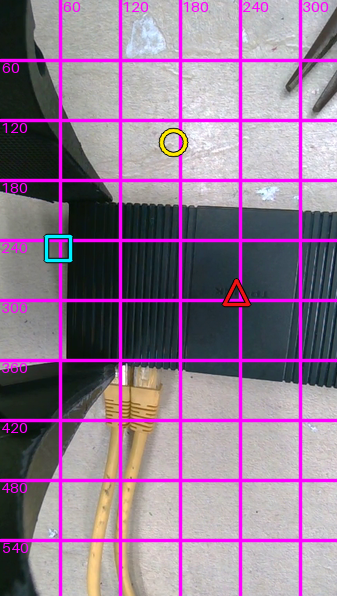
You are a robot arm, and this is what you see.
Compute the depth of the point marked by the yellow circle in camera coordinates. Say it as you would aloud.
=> fifteen centimetres
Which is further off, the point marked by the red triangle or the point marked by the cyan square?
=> the point marked by the cyan square
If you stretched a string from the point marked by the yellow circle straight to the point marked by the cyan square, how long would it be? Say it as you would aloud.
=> seven centimetres
